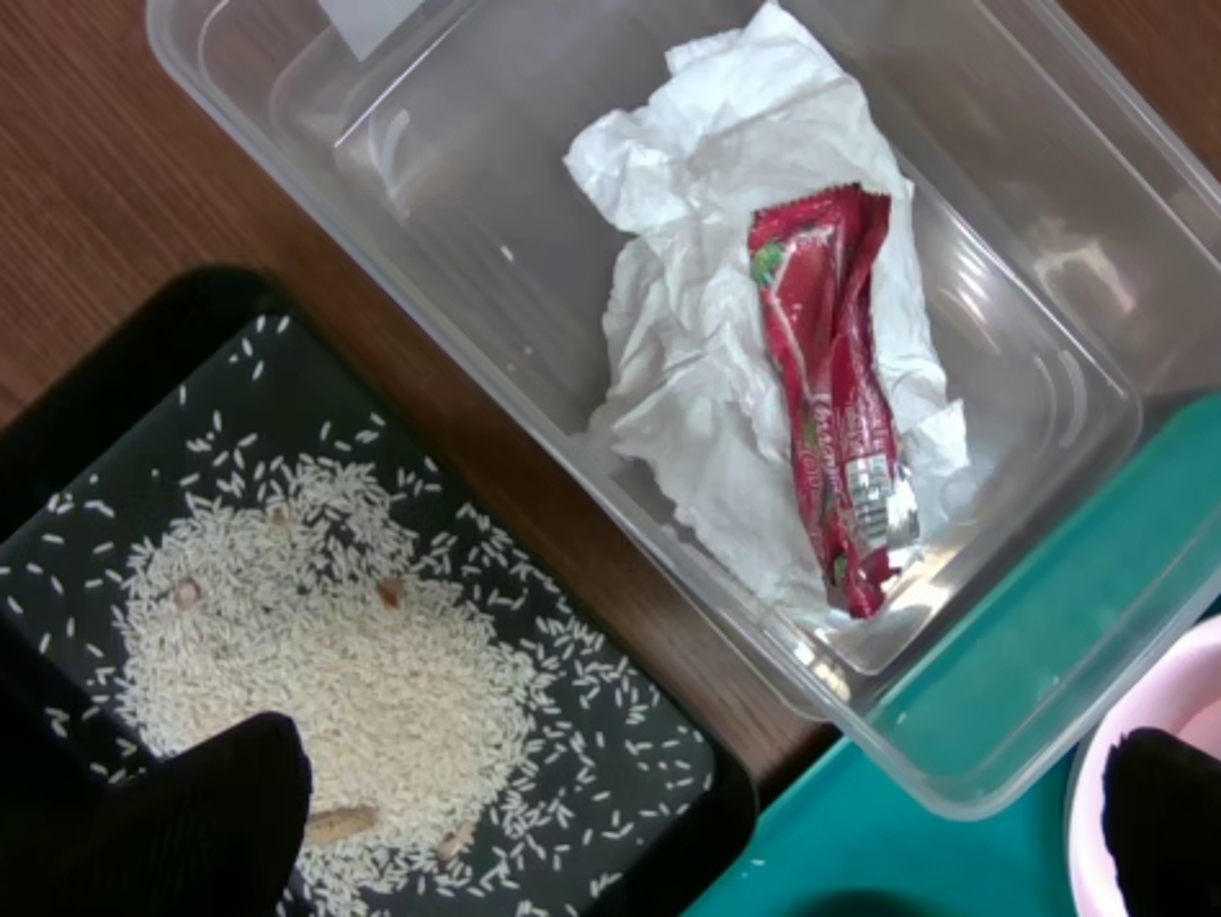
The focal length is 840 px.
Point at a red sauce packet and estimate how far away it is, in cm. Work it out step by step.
Position in the image: (820, 233)
Edges: (817, 193), (847, 610)
Apparent span = √((847 - 817)² + (610 - 193)²) = 418 px
Actual span ≈ 13.6 cm
Depth = focal length × actual span / apparent span = 840 × 13.6 / 418 = 27.3 cm
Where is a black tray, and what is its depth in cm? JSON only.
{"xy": [94, 446], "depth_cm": 30.1}
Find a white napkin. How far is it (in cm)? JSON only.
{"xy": [750, 132], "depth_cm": 29.1}
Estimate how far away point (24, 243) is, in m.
0.301
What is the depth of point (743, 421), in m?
0.274
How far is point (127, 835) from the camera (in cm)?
6.7
